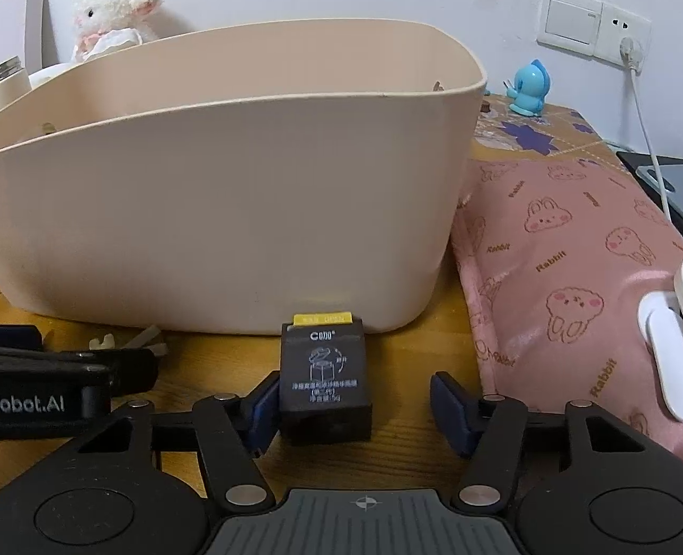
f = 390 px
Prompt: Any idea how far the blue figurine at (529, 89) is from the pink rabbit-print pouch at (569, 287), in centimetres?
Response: 36.6 centimetres

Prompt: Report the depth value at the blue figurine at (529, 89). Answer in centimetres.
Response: 38.8 centimetres

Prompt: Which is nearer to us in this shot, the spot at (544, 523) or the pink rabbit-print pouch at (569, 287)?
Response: The spot at (544, 523)

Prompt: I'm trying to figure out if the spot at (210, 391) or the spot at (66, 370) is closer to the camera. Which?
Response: The spot at (66, 370)

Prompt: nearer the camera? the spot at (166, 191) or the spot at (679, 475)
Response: The spot at (679, 475)

